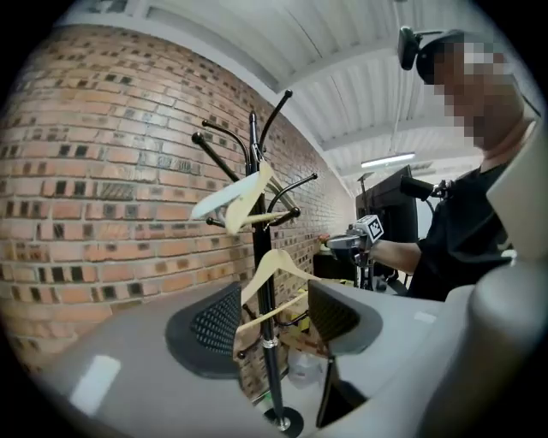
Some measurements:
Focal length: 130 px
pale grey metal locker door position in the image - Pale grey metal locker door not found
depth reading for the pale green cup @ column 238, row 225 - Can't see any pale green cup
pixel column 205, row 187 z distance from camera - 0.48 m
depth of the rack @ column 260, row 248 - 0.33 m
